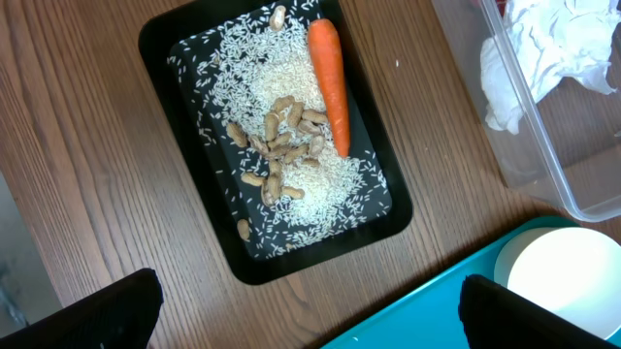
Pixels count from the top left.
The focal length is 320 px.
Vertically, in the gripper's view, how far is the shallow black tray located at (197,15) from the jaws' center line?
up: 7.8 centimeters
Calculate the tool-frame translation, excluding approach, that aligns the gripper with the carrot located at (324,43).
right: 1.2 centimeters, up: 5.4 centimeters
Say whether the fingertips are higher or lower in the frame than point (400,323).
higher
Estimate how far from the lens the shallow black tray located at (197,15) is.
31.3 centimeters
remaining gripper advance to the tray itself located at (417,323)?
17.1 centimeters
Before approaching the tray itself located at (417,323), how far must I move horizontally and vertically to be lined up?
right: 11.9 centimeters, down: 23.1 centimeters
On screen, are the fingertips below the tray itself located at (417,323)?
no
